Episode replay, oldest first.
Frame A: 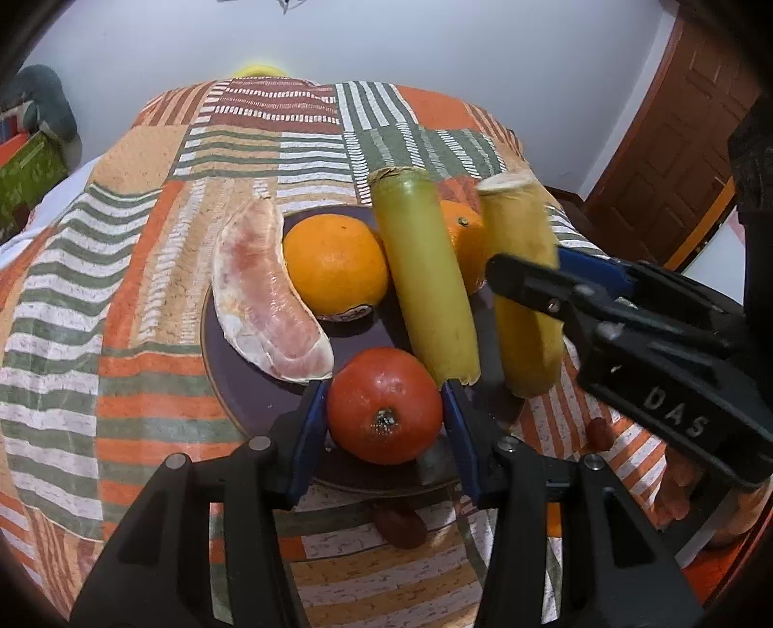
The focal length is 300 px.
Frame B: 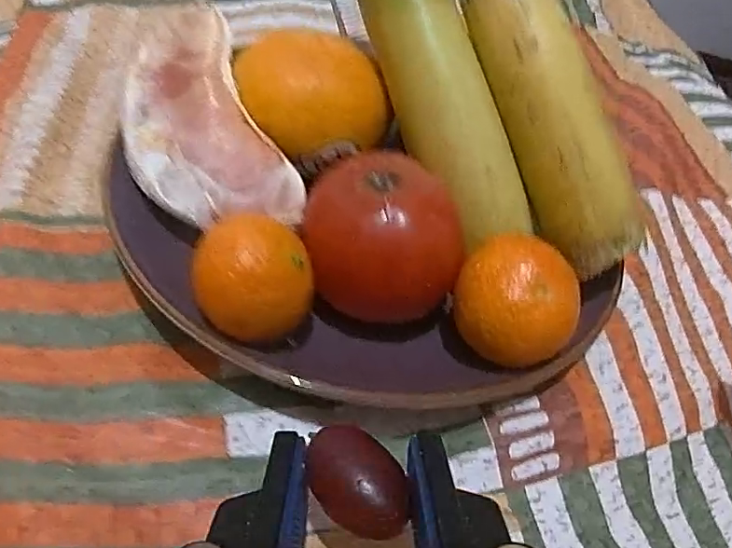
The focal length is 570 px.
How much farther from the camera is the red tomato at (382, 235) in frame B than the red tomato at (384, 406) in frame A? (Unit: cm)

5.3 cm

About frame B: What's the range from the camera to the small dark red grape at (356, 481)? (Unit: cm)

11.5 cm

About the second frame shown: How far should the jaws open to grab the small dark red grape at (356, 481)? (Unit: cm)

1.9 cm

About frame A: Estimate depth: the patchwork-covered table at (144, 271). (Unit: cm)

15.0 cm

